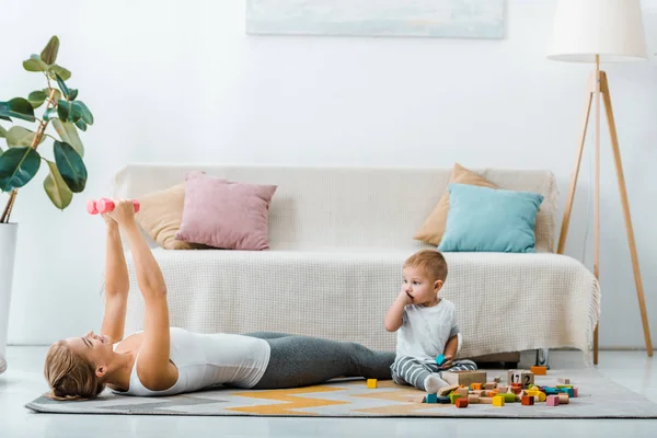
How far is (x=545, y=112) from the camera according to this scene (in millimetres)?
5016

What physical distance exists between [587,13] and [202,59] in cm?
186

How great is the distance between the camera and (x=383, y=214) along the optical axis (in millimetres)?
4750

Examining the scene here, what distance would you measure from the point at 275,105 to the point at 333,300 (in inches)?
53.0

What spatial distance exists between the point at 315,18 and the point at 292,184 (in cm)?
85

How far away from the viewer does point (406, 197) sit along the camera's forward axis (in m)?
4.76

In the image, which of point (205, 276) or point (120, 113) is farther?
point (120, 113)

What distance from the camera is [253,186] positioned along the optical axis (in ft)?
15.2

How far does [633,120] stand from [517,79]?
0.62 meters

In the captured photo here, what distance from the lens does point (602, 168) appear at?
502cm

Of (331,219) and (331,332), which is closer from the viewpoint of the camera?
(331,332)

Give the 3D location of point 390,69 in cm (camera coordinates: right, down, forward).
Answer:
(31, -75, 500)

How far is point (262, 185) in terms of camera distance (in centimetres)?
467

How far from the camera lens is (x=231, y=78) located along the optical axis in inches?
196

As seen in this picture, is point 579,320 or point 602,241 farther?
point 602,241

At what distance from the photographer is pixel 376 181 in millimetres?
4770

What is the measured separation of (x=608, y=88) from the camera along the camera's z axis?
4855mm

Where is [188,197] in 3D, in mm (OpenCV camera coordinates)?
(-630, -96, 4523)

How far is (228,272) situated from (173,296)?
9.3 inches

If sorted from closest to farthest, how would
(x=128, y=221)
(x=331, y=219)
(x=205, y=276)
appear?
(x=128, y=221) < (x=205, y=276) < (x=331, y=219)

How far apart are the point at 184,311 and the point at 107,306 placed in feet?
2.08

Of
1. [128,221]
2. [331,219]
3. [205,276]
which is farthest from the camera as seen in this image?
[331,219]

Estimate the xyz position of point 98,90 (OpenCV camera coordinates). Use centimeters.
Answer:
(-114, -64, 496)
